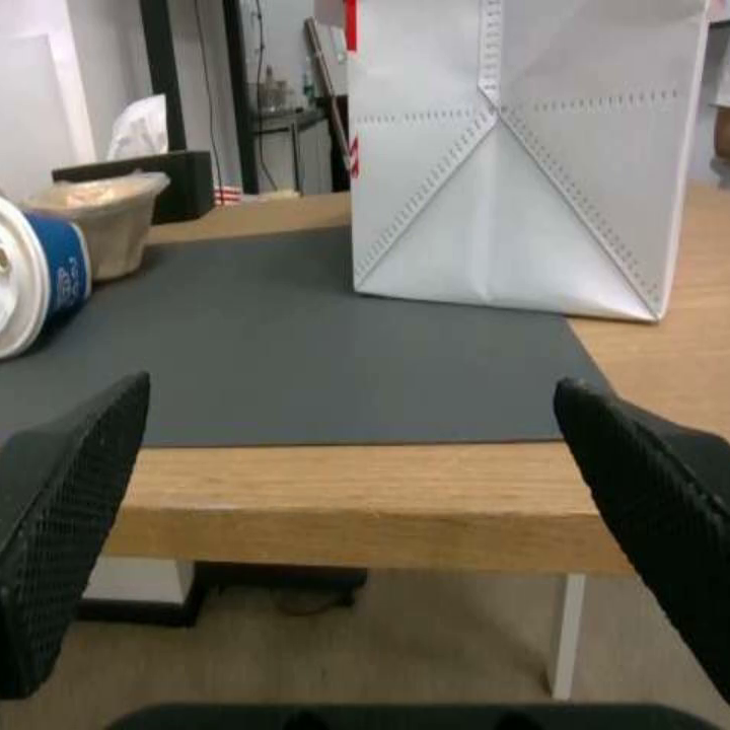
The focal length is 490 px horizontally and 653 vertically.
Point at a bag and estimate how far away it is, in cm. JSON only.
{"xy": [520, 128], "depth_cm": 27.8}
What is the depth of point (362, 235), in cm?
34.1
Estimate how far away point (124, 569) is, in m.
1.103
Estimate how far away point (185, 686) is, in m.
0.991
